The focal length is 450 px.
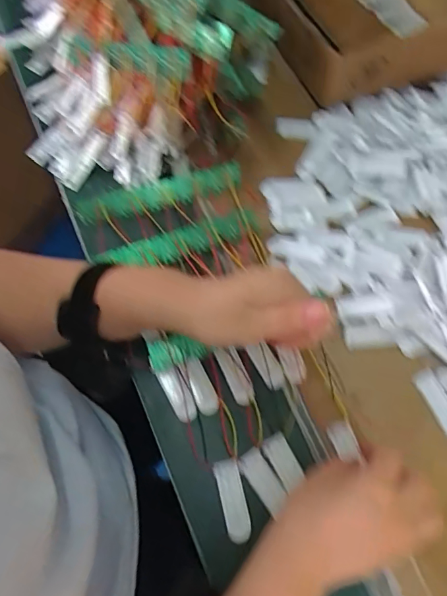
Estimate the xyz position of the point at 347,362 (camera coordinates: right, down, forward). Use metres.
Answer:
(0.118, 0.062, 0.426)

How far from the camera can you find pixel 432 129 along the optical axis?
1.673ft

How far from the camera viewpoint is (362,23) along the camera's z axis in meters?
0.611

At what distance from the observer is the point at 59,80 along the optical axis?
542 millimetres

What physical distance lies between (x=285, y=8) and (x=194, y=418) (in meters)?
0.469

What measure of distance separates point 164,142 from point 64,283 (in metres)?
0.195

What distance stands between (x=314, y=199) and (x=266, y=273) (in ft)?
0.599

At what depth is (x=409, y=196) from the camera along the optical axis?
0.501 metres

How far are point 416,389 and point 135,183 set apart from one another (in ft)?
1.173

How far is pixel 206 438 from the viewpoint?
399 mm

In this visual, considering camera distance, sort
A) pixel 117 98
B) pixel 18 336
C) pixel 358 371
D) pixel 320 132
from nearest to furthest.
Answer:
pixel 18 336 < pixel 358 371 < pixel 117 98 < pixel 320 132

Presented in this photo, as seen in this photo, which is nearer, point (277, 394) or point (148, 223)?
point (277, 394)

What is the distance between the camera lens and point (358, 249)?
1.545ft

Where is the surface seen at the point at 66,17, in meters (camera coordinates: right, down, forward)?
(-0.195, -0.348, 0.556)

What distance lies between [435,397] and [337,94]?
0.365 metres

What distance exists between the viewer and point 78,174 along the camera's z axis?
498mm

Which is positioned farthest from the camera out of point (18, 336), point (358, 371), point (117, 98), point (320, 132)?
point (320, 132)

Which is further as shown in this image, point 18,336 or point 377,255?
point 377,255

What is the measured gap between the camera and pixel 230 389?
1.353ft

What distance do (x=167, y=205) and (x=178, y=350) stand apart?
167 mm

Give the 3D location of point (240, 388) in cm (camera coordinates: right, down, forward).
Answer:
(1.6, 8.4, 41.4)

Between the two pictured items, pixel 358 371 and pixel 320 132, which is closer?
pixel 358 371

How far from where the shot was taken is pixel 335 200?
494 millimetres
